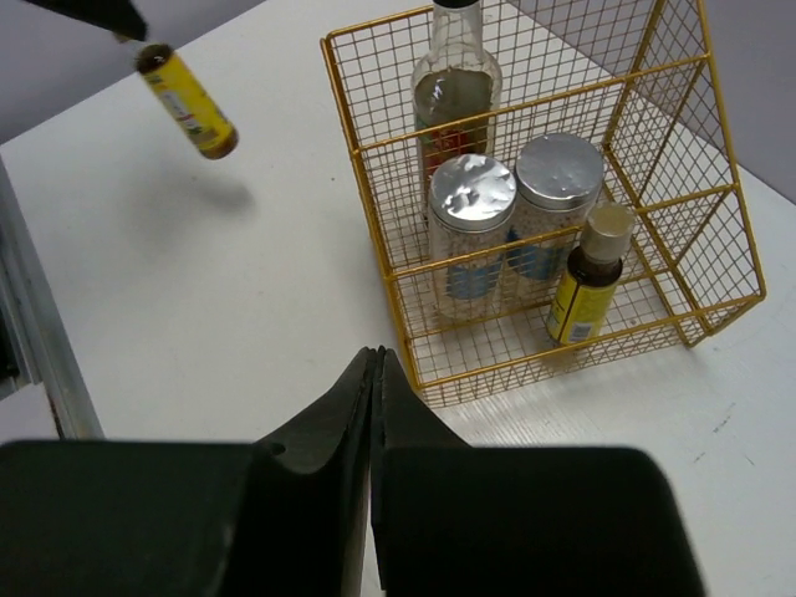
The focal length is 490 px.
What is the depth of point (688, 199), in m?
0.335
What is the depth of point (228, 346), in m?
0.502
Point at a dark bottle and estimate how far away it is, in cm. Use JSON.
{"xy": [164, 71], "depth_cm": 41.8}
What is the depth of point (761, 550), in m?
0.372
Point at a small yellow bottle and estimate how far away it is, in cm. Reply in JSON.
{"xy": [592, 273], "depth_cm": 32.5}
